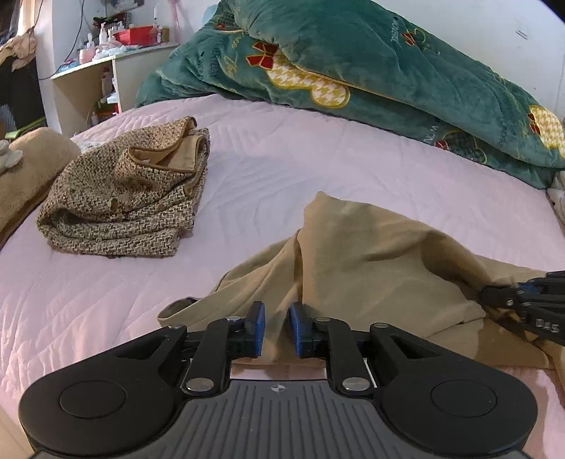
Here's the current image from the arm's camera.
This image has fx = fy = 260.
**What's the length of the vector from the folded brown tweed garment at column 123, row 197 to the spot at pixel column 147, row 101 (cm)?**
61.1 cm

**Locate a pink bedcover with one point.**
column 317, row 159

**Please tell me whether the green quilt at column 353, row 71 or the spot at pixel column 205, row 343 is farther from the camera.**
the green quilt at column 353, row 71

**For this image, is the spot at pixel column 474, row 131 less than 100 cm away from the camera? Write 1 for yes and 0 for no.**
1

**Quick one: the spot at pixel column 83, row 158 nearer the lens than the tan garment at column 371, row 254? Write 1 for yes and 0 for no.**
0

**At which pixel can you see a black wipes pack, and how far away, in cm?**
black wipes pack not visible

